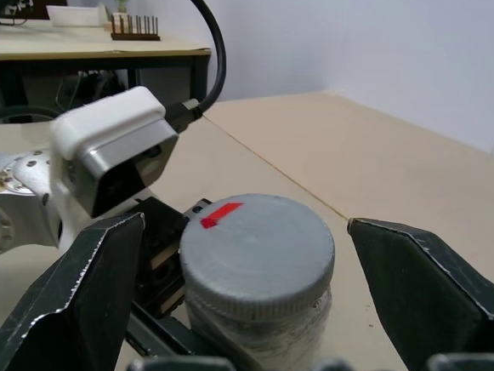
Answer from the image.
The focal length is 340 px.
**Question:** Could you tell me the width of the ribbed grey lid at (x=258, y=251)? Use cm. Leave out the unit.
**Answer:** 4.7

